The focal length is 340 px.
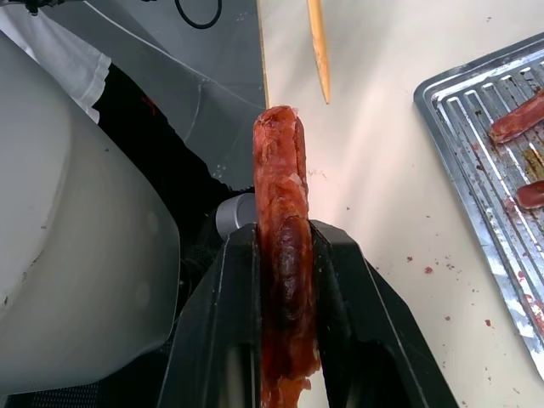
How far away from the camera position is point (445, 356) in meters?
0.209

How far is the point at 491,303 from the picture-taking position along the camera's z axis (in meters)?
0.207

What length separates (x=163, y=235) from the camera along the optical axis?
0.297 metres

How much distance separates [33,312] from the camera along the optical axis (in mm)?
171

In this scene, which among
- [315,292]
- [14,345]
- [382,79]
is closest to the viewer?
[315,292]

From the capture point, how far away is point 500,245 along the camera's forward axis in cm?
20.9

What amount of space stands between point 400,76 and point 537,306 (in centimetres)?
20.3

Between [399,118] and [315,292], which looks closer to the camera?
[315,292]

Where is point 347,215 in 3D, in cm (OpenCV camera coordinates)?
(6.6, 1.1, 27.6)

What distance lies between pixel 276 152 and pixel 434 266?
0.615 ft

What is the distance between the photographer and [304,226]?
0.086 meters

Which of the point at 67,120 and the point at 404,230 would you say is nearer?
the point at 67,120

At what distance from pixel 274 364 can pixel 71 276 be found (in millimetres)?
161

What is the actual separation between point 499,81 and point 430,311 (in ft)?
0.567

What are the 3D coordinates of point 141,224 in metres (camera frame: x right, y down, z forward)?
(-0.098, 0.018, 0.262)

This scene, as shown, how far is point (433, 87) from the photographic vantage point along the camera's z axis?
0.258m

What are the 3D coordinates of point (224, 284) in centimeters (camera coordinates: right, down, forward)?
(-0.8, 1.6, 6.5)

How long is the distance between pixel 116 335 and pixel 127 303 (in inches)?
0.84

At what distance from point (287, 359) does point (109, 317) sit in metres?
0.180

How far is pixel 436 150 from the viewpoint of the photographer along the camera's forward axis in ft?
0.844

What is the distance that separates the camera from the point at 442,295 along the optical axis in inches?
8.78

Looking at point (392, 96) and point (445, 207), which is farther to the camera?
point (392, 96)

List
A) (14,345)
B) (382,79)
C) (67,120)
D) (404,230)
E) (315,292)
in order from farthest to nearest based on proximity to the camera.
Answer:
(382,79), (404,230), (67,120), (14,345), (315,292)
